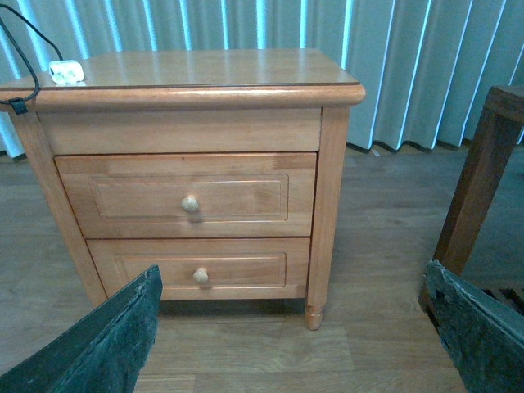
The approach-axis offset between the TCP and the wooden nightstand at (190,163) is 36.2cm.
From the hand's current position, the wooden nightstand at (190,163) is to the left.
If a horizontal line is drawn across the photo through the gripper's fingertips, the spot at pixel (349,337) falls below it.
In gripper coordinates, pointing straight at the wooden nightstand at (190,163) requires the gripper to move down.
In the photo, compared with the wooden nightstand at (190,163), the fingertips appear lower.
